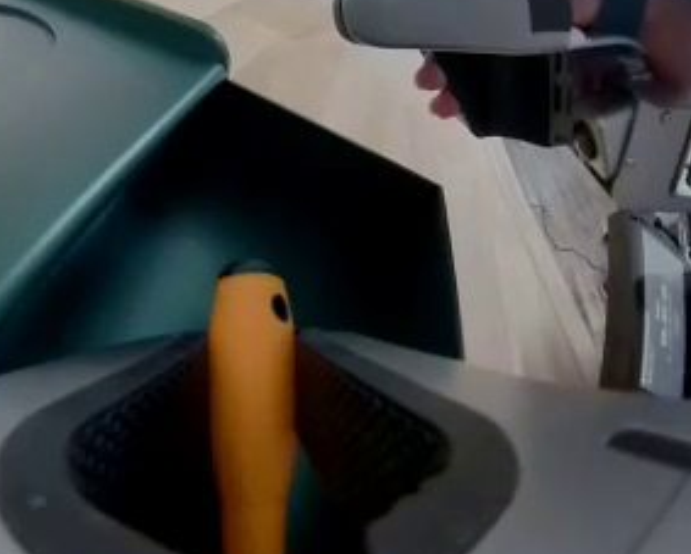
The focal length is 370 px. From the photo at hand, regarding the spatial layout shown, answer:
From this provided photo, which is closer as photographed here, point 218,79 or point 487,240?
point 218,79

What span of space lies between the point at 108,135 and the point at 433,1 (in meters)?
0.104

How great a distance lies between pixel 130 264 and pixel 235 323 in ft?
0.201

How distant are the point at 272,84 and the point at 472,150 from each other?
0.200 meters

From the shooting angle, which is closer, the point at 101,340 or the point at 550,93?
the point at 101,340

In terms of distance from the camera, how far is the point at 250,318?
0.107 m

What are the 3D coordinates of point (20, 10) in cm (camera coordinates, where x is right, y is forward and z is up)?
(-12.8, 8.3, 10.1)

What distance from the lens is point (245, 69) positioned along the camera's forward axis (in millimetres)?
256

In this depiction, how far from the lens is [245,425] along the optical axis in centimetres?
10.6

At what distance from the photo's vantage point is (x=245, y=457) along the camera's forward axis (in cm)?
10.5

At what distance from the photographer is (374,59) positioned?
0.395 meters

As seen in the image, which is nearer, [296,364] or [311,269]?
[296,364]

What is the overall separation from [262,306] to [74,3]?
150 millimetres

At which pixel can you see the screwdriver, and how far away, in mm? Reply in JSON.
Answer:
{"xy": [247, 440], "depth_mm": 106}

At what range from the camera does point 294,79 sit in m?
0.281

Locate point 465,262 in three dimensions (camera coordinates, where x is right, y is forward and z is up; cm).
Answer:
(7.2, 23.3, 0.7)

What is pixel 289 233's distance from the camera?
0.599 ft

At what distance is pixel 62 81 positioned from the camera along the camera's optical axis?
0.080 metres
